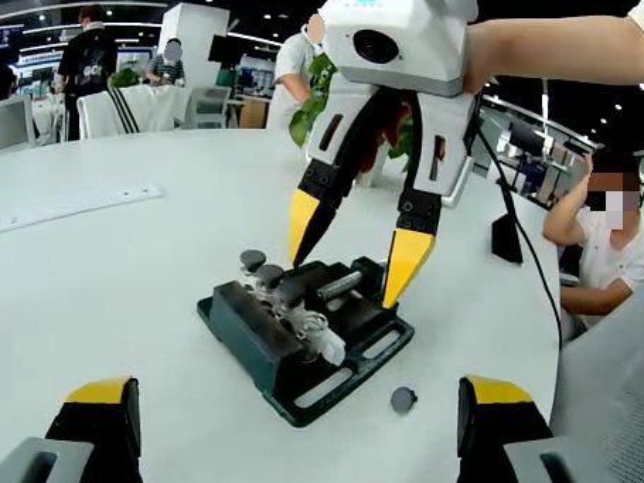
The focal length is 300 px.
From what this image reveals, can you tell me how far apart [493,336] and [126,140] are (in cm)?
100.3

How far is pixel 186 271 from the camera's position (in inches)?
10.97

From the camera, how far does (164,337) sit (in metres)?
0.20

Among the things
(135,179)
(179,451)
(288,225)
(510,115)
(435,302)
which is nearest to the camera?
(179,451)

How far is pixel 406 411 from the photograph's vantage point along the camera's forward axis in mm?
189

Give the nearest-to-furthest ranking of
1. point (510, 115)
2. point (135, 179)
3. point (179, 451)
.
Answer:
point (179, 451)
point (135, 179)
point (510, 115)

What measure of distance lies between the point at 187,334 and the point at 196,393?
0.06 meters

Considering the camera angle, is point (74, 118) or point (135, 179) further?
point (74, 118)

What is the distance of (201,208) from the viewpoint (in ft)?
1.36

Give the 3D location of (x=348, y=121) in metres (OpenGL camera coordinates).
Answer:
(0.018, 0.076, -0.179)

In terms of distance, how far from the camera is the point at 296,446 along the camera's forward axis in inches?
5.92

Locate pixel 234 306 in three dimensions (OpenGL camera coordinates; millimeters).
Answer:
(-58, -44, -191)

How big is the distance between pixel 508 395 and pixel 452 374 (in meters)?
0.17

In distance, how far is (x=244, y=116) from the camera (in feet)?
13.03

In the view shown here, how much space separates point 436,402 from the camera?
0.20 metres

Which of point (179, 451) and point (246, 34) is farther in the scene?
point (246, 34)

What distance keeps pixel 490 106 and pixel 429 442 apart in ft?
22.34

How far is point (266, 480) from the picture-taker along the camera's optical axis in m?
0.12

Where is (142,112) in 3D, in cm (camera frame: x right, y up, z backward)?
(-62.2, 46.8, -84.7)

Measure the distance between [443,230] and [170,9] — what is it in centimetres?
591.2

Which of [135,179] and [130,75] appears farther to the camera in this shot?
[130,75]

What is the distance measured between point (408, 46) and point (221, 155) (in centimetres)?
68.8

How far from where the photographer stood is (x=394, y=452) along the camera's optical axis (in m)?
0.16
